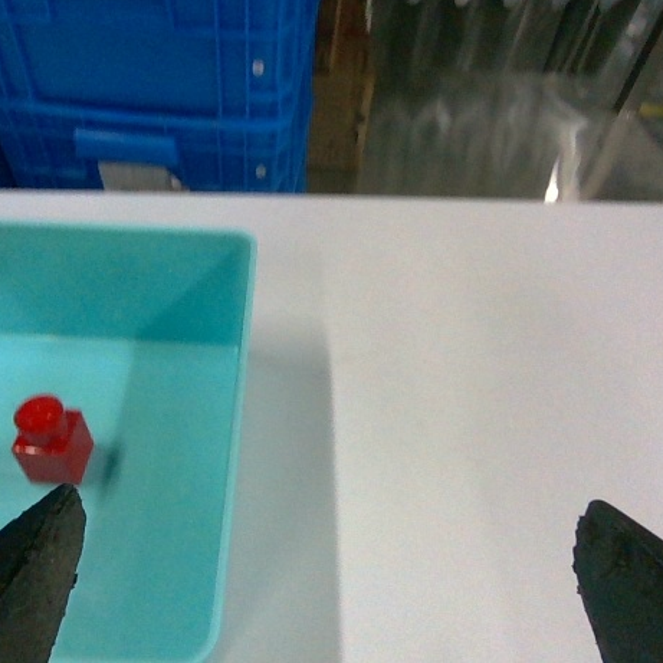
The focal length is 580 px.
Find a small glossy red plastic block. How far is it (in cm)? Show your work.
Position in the image: (53, 446)
Edge pixels: (17, 436), (92, 442)
Apparent size = √((92 − 17)² + (442 − 436)²) = 75 px
Actual size ≈ 4.4 cm
Depth = focal length × actual size / apparent size = 580 × 4.4 / 75 = 34.0 cm
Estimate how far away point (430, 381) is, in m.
0.407
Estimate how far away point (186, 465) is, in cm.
35.2
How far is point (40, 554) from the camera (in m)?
0.084
